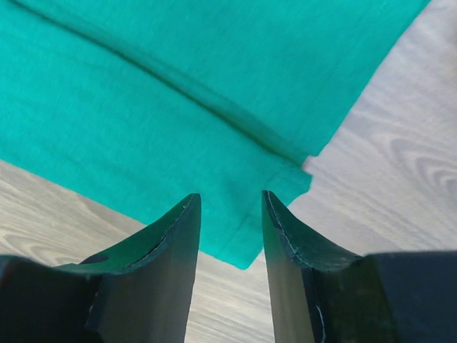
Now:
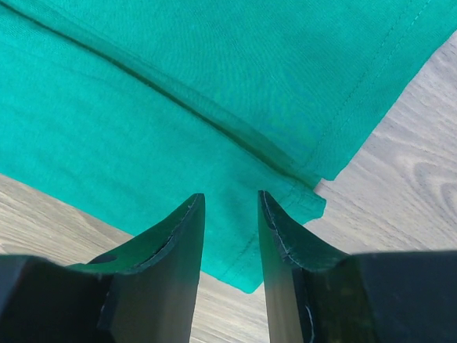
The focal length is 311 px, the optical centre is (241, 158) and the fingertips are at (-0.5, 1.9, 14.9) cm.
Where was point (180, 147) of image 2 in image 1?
[177, 130]
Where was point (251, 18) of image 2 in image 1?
[239, 9]
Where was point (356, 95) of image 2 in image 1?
[335, 76]
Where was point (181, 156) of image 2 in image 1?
[178, 139]
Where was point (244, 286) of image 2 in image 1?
[239, 262]
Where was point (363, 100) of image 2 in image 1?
[341, 80]
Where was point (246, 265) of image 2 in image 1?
[242, 240]
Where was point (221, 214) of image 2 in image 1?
[217, 194]
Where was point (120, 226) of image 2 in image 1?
[122, 210]
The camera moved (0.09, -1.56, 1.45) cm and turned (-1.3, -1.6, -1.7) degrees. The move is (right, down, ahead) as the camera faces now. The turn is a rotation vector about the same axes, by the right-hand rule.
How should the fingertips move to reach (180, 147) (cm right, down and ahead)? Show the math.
Match in image 1: (177, 130)
Lens distortion: small
Corrected for the turn = (177, 130) rotated by (1.3, 1.6, 1.7) degrees = (187, 121)
Shift in y = 121 − 147 = -26 px
Pixels from centre = 121 − 158 = -37 px
Depth = (focal length × move down − pixels from centre × move ahead) / shift = (311 × (-1.56) − (-37) × 1.45) / (-26) = (-485.16 − (-53.65)) / (-26) = -431.51 / (-26) = 16.6 cm
Right of the camera = (x − centre x) × depth / focal length = (180 − 241) × 16.6 / 311 = -3.3 cm
Down from the camera = (y − centre y) × depth / focal length = (147 − 158) × 16.6 / 311 = -0.6 cm
From the fingertips = (right, down, depth) − fingertips = (-3.3, -0.6, 16.6) − (-0.5, 1.9, 14.9) = (-2.8, -2.5, 1.7) cm
Would closing now pinch that exact spot? no
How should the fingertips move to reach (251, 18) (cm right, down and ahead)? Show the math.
Match in image 1: (239, 9)
Lens distortion: small
Corrected for the turn = (239, 9) rotated by (1.3, 1.6, 1.7) degrees = (252, 0)
Shift in y = 0 − 18 = -18 px
Pixels from centre = 0 − 158 = -158 px
Depth = (focal length × move down − pixels from centre × move ahead) / shift = (311 × (-1.56) − (-158) × 1.45) / (-18) = (-485.16 − (-229.1)) / (-18) = -256.06 / (-18) = 14.2 cm
Right of the camera = (x − centre x) × depth / focal length = (251 − 241) × 14.2 / 311 = 0.5 cm
Down from the camera = (y − centre y) × depth / focal length = (18 − 158) × 14.2 / 311 = -6.4 cm
From the fingertips = (right, down, depth) − fingertips = (0.5, -6.4, 14.2) − (-0.5, 1.9, 14.9) = (1.0, -8.3, -0.7) cm
Would closing now pinch that exact spot? no
